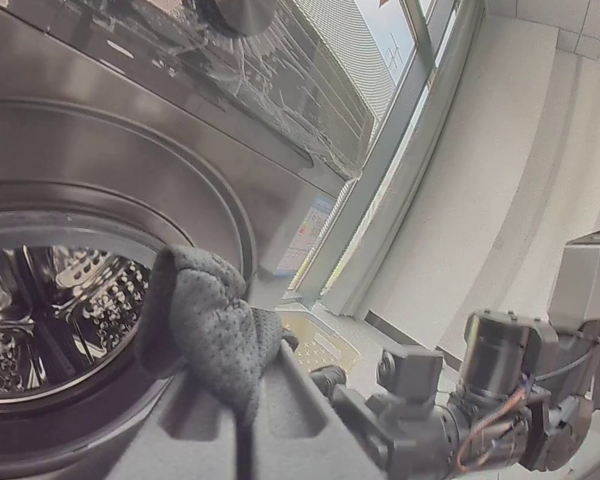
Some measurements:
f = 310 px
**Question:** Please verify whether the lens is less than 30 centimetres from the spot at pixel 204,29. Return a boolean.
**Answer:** True

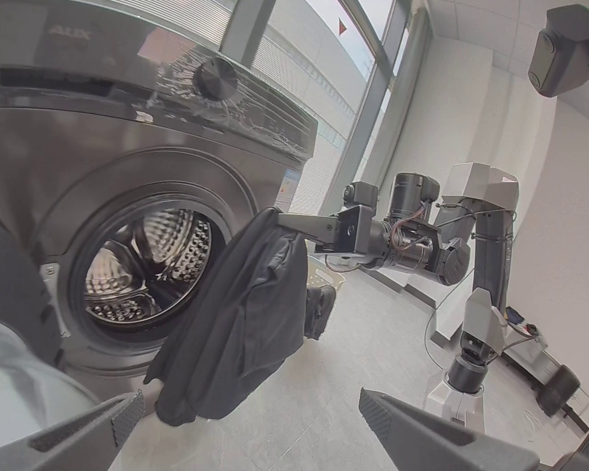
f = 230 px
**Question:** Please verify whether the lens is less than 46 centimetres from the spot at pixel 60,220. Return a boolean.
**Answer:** True

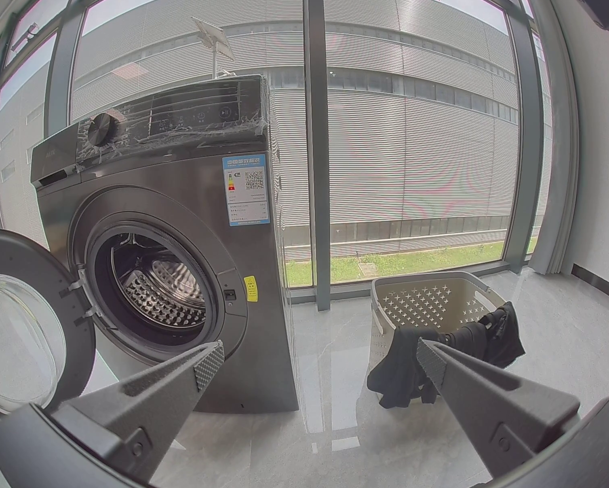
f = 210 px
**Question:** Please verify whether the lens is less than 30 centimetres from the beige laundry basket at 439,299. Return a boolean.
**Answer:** False

